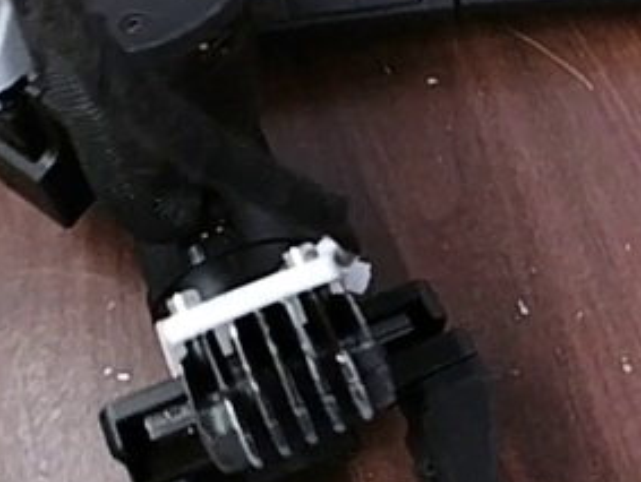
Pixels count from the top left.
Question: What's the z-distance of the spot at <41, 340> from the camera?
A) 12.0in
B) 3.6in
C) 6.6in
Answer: A

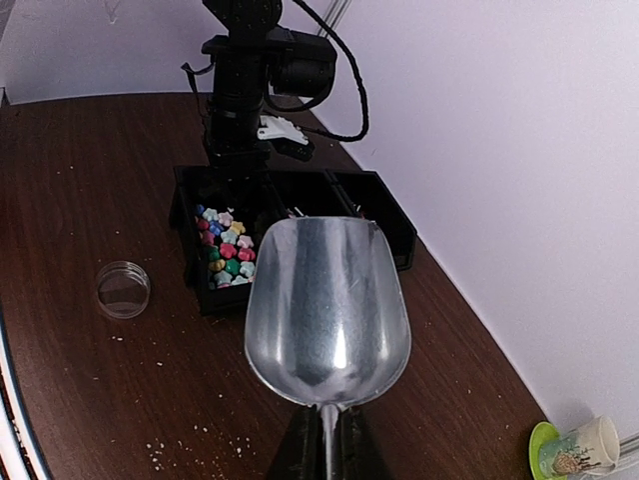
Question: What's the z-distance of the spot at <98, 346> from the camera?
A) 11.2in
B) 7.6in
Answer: A

